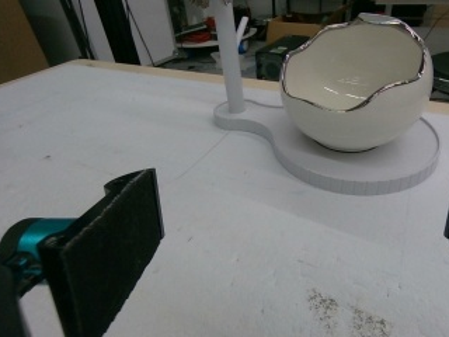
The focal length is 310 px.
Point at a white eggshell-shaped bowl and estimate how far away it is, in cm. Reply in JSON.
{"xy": [355, 80], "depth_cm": 31.2}
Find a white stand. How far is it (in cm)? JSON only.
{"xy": [365, 164], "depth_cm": 27.3}
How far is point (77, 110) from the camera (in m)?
0.434
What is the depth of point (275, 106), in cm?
38.2
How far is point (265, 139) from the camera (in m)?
0.341
